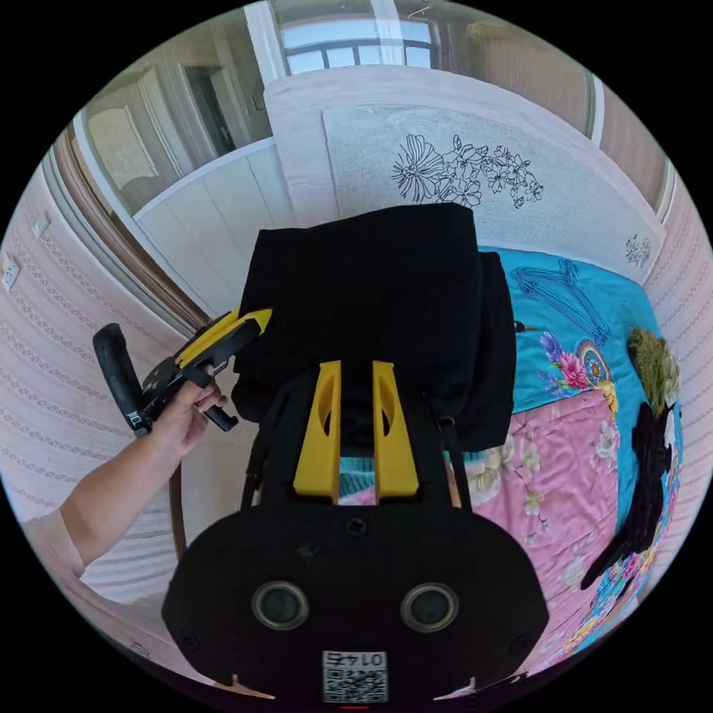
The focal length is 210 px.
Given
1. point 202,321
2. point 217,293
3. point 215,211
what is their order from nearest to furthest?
1. point 215,211
2. point 217,293
3. point 202,321

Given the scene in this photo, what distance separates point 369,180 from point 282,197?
29.4 cm

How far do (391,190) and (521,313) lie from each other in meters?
0.450

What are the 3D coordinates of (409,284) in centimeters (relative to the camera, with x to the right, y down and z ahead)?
(4.5, -6.8, 17.0)

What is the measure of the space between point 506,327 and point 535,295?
1.618ft

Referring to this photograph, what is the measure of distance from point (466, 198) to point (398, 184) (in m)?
0.181

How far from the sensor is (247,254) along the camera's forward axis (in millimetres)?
671

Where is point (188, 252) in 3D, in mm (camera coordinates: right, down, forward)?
(-679, -437, 596)

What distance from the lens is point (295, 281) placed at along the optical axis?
0.650 ft

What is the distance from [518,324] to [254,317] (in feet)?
1.861

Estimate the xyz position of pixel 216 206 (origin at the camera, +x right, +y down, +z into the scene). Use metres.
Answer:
(-0.457, -0.501, 0.464)

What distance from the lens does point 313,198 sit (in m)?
0.401

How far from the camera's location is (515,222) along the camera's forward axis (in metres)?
0.415

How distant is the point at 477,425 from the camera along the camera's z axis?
19.3 cm

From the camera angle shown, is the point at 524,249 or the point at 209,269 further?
the point at 209,269

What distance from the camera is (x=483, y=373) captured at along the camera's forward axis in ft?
0.595

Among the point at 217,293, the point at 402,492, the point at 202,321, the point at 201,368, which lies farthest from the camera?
the point at 202,321

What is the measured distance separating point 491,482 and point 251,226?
3.131ft

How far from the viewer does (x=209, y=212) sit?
473 mm

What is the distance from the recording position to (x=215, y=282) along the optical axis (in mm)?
782

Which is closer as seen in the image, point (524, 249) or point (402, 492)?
point (402, 492)

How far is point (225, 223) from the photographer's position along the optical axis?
530 millimetres

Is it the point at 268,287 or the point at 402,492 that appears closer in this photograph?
the point at 402,492
